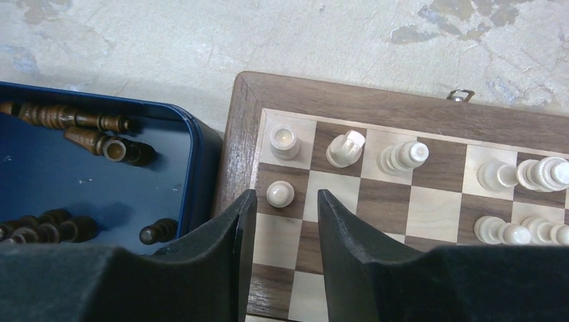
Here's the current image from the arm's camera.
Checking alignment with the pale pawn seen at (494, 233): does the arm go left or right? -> right
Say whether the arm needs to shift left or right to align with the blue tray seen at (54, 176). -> left
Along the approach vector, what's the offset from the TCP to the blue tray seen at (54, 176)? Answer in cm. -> 3.7
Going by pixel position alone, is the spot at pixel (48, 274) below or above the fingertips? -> below
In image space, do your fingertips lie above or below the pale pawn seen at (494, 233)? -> above
